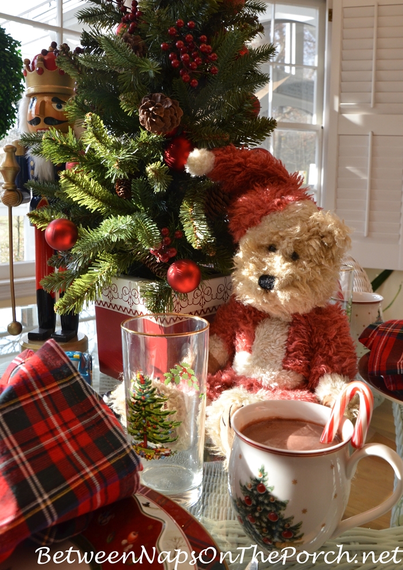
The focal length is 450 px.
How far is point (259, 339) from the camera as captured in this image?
22.5 inches

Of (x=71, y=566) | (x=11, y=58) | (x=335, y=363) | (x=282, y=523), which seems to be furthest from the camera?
(x=11, y=58)

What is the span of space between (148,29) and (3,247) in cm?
114

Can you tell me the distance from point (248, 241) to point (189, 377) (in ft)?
0.71

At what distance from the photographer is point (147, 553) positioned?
0.23 m

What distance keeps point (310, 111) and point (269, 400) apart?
240 centimetres

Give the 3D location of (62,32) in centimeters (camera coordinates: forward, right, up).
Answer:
(160, -49, 89)

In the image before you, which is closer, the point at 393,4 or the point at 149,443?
the point at 149,443

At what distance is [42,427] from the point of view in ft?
0.85

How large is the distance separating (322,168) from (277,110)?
40cm

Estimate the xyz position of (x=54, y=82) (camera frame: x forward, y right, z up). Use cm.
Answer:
(78, -25, 35)

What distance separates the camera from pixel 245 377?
1.84ft

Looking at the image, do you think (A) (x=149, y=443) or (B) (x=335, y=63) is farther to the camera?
(B) (x=335, y=63)

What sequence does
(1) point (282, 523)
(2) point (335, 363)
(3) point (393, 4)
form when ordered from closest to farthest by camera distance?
(1) point (282, 523)
(2) point (335, 363)
(3) point (393, 4)

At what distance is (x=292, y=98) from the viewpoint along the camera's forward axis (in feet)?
7.98

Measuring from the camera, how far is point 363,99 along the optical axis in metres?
2.15

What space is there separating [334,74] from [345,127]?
0.85ft

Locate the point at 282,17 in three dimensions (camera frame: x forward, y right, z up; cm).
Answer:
(236, 42, 140)

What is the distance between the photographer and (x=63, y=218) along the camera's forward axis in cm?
65

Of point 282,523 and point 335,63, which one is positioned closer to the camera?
point 282,523

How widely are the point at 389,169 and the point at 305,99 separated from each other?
0.63m

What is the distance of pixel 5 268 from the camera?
1.43m

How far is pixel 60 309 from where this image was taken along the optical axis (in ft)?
1.96
